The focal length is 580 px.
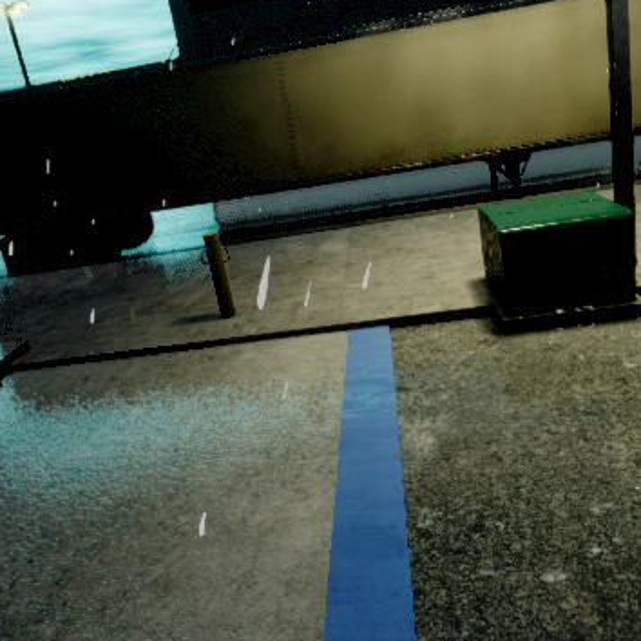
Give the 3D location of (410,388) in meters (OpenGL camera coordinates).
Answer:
(0.87, -0.62, -5.74)

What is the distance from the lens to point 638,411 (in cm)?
480

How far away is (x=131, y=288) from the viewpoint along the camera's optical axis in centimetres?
1020

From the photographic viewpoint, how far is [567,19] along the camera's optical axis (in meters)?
9.88

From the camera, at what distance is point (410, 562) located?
12.6 ft

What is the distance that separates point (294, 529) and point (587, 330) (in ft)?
12.6

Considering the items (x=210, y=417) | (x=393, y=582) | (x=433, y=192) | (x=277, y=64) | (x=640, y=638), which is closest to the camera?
(x=640, y=638)

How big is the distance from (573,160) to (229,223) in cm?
971

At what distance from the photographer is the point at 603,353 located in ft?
18.7

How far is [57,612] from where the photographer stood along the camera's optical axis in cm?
390

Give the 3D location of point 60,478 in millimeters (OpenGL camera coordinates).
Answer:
(-2273, -1341, -5267)

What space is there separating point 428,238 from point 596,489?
6411 millimetres

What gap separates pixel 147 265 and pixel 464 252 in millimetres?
6327

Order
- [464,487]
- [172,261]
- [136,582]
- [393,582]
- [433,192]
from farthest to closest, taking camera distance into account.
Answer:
[433,192] > [172,261] > [464,487] > [136,582] > [393,582]

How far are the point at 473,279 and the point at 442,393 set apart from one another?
267 cm

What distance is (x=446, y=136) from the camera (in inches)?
428

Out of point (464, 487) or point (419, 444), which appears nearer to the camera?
point (464, 487)

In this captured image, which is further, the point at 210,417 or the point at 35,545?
the point at 210,417

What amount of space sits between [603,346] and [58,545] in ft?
16.8

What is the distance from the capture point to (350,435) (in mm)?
5113

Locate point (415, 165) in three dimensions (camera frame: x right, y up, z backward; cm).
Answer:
(187, 309, -1110)

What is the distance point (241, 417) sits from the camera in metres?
5.70

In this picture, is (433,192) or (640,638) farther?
(433,192)
